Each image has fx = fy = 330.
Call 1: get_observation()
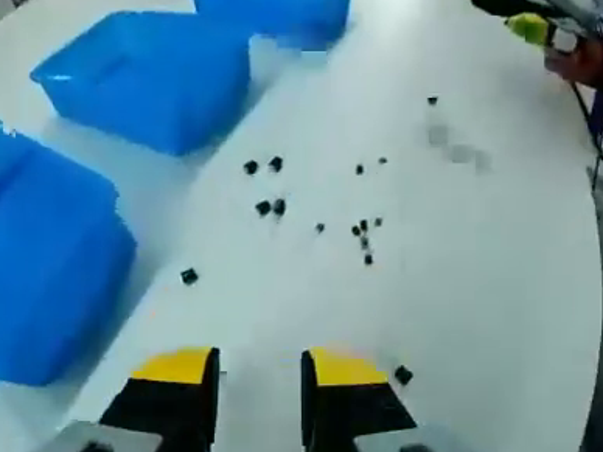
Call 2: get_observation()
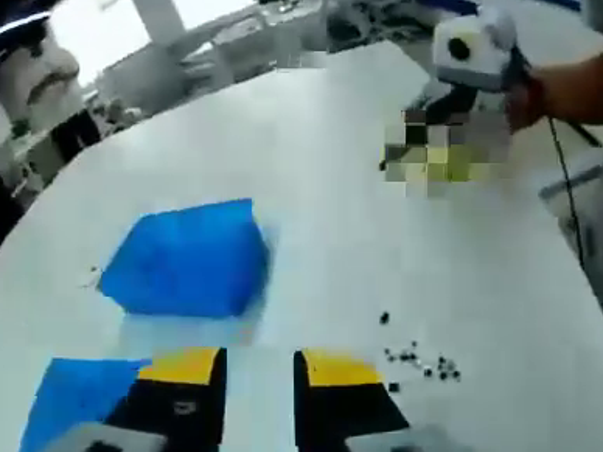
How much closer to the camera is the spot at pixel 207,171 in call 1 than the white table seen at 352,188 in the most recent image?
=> 189 millimetres
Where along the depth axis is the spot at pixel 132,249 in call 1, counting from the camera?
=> 164 millimetres
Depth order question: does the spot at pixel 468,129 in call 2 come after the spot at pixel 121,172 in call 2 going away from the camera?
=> No
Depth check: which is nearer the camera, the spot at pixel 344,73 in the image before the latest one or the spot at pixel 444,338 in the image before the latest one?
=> The spot at pixel 444,338 in the image before the latest one
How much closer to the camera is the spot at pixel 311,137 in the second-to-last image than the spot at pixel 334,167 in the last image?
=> 212 millimetres
